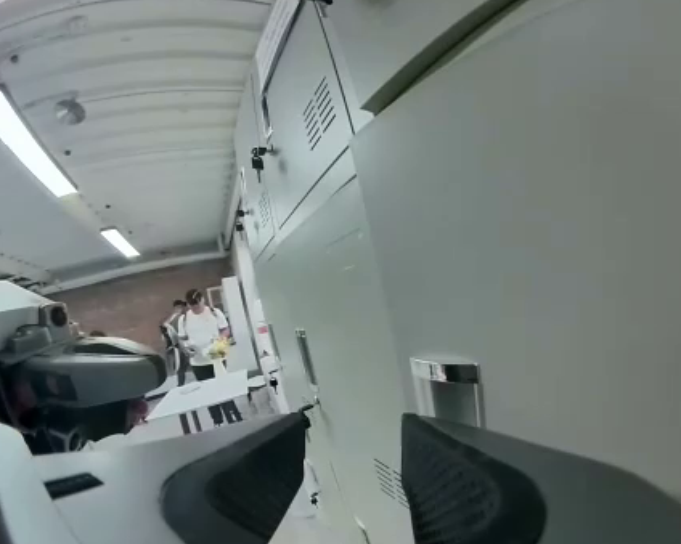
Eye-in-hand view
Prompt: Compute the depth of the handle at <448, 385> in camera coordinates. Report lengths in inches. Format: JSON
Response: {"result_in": 5.4}

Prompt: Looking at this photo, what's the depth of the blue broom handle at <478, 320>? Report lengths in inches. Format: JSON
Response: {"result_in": null}

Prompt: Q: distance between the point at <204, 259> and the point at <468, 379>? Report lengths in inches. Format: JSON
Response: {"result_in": 201.5}

